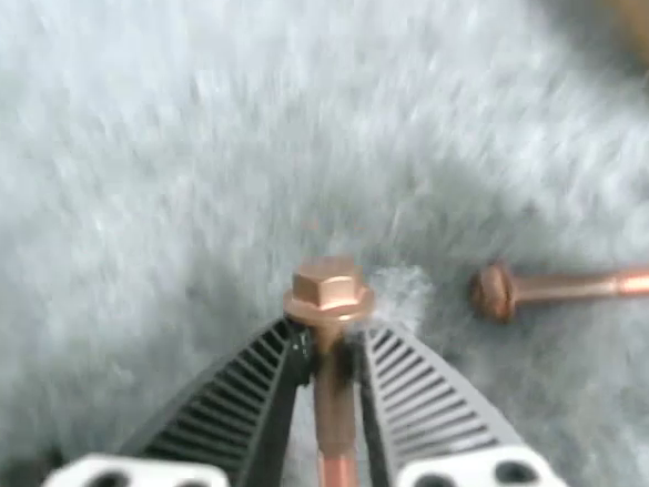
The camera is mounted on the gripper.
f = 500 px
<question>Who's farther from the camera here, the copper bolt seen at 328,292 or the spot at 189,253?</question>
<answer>spot at 189,253</answer>
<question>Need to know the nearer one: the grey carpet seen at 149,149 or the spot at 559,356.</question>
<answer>spot at 559,356</answer>
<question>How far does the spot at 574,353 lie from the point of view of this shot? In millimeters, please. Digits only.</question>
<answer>161</answer>
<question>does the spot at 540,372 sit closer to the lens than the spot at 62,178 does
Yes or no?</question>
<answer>Yes.</answer>
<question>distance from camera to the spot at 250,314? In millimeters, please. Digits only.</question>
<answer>169</answer>
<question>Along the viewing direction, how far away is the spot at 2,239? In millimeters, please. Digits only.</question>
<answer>181</answer>
